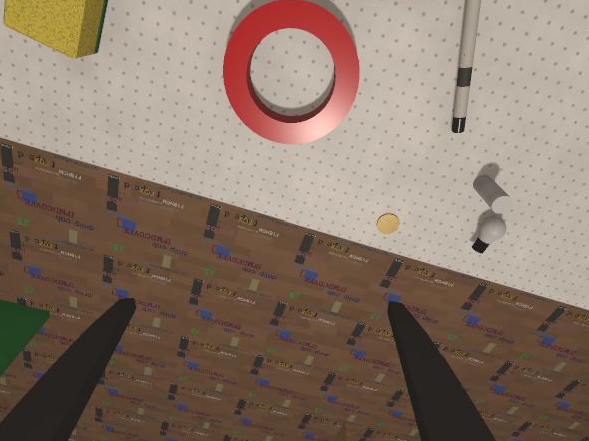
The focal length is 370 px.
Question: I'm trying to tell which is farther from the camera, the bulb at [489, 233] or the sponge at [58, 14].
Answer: The bulb

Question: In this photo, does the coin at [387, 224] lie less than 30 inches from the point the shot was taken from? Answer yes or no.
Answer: Yes

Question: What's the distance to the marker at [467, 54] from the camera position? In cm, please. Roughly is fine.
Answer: Approx. 31 centimeters

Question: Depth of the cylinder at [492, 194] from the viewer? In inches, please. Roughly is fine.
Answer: Approx. 14 inches

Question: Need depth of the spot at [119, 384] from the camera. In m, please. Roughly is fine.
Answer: Approx. 1.78 meters

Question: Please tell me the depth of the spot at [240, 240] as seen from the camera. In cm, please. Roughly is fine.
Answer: Approx. 132 centimeters

